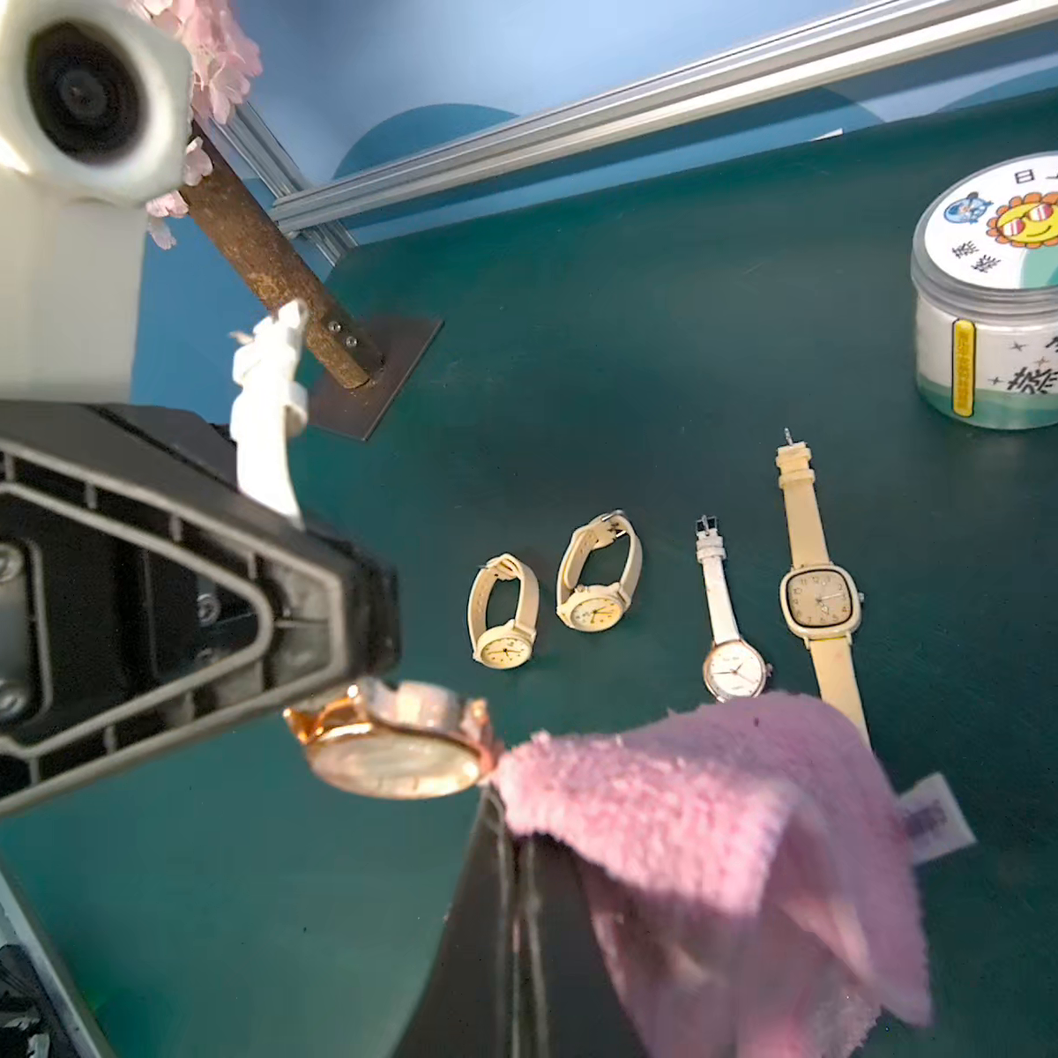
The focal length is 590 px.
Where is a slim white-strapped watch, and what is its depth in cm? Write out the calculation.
Position in the image: (501, 644)
Opposite edges: (497, 668), (507, 553)
Apparent size = √((507 − 497)² + (668 − 553)²) = 115 px
Real size ≈ 7.3 cm
Distance = focal length × real size ÷ apparent size = 590 × 7.3 ÷ 115 = 37.5 cm
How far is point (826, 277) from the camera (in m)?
0.415
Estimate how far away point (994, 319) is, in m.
0.262
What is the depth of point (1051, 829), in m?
0.224
